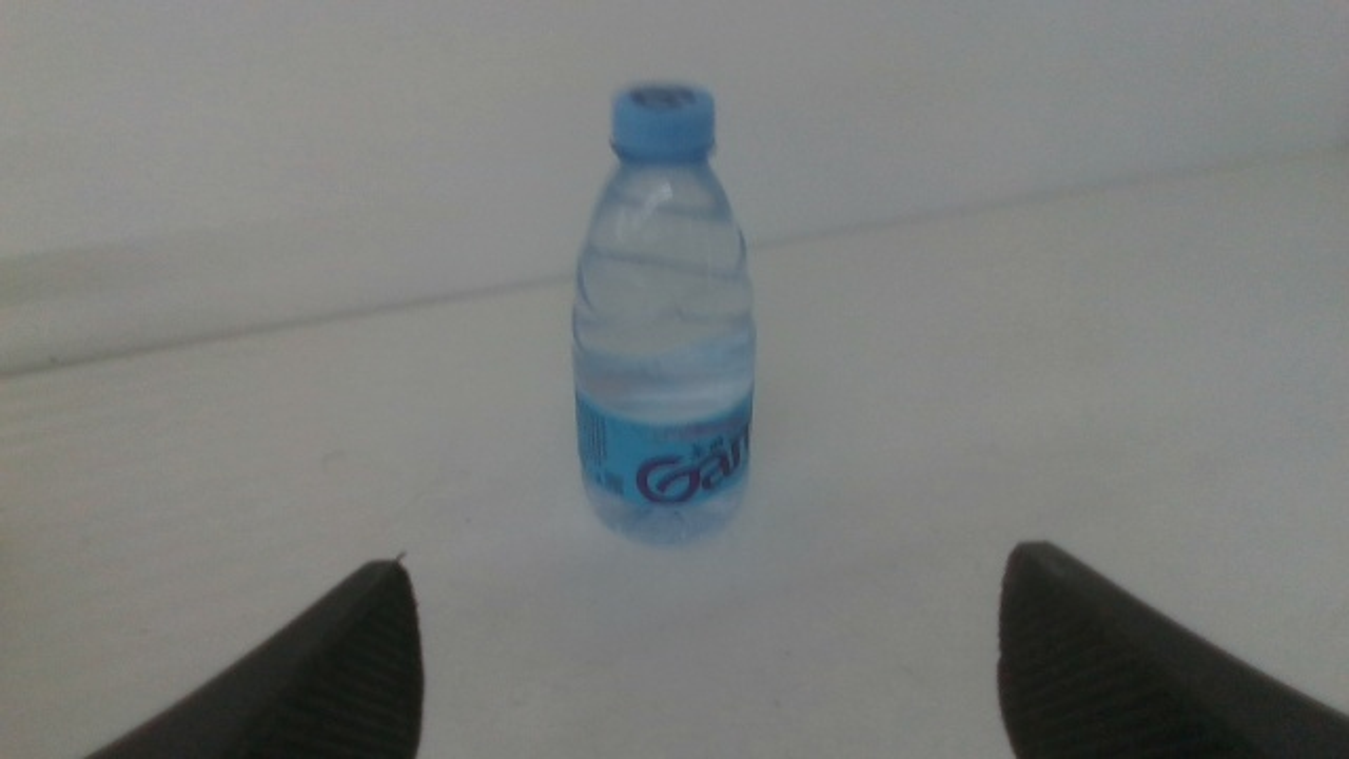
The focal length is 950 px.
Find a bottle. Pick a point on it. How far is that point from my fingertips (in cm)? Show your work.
Where the fingertips would meet: at (705, 628), depth: about 11.9 cm
Bottle: at (662, 313), depth: about 29.8 cm
Ahead = object depth - fingertip depth = 29.8 - 11.9 = 17.9 cm
Right of the fingertips: about -0.7 cm
Down from the fingertips: about -5.2 cm
Total distance = sqrt(ahead^2 + right^2 + down^2) = sqrt(17.9^2 + (-0.7)^2 + (-5.2)^2) = 18.7 cm
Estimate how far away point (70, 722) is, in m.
0.296
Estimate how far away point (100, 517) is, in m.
0.372
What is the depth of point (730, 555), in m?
0.359
